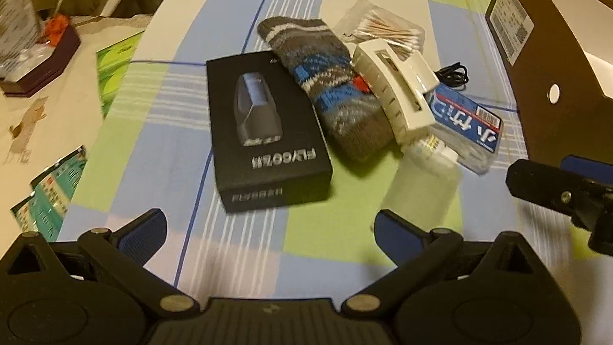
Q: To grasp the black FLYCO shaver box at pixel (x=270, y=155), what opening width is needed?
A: approx. 78mm
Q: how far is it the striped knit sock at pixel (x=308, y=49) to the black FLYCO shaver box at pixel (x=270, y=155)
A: approx. 94mm
